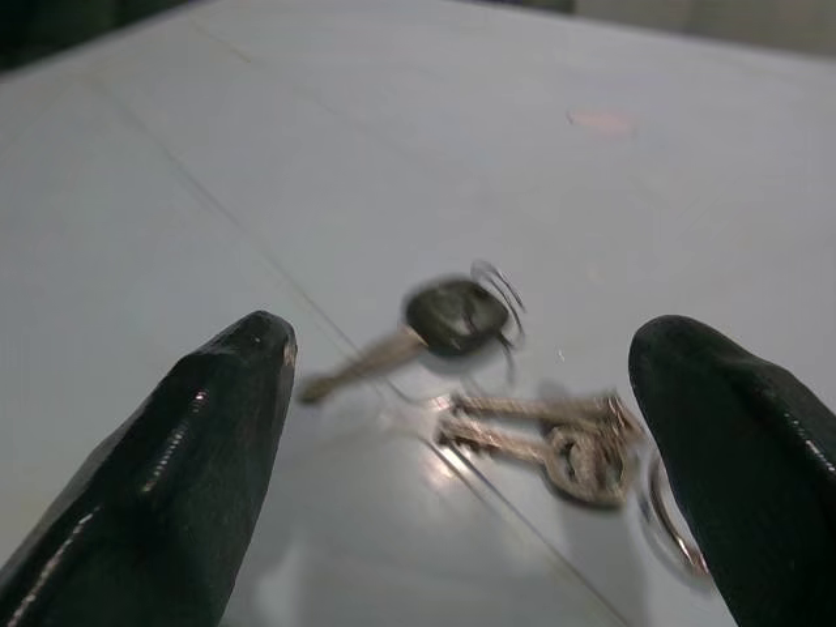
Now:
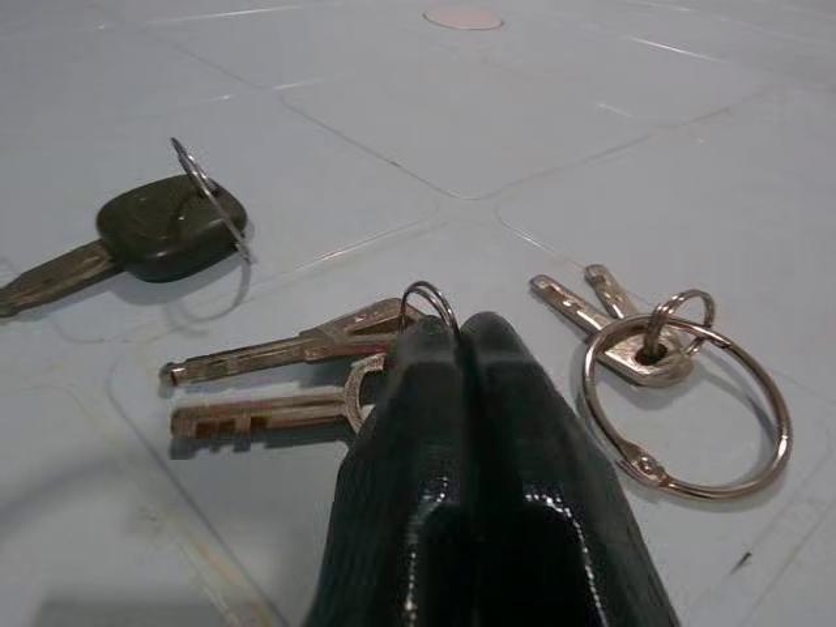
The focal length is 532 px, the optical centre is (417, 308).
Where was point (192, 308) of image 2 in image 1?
[480, 383]
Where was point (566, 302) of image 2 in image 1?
hidden
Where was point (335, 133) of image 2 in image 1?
[532, 235]
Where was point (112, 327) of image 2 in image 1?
[430, 391]
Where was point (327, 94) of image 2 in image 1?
[514, 195]
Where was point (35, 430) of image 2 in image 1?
[410, 464]
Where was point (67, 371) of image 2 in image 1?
[412, 422]
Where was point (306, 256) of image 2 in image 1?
[547, 347]
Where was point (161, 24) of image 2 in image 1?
[359, 110]
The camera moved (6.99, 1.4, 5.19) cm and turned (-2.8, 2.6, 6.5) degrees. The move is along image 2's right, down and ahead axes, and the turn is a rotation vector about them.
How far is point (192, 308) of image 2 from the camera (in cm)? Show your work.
Match in image 1: (480, 383)
Lens distortion: small
Without the rotation = (480, 383) rotated by (2.8, -2.6, -6.5) degrees = (462, 350)
Parallax in x = 462 - 192 = 270 px
Pixels from centre = 462 - 417 = 45 px
Depth = (focal length * move right - pixels from centre * move ahead) / parallax = (532 * 6.99 - 45 * 5.19) / 270 = (3718.68 - 233.55) / 270 = 3485.13 / 270 = 12.9 cm
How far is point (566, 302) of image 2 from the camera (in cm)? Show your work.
Match in image 1: hidden, so can't triangulate
Depth by eye ~ 13.4 cm
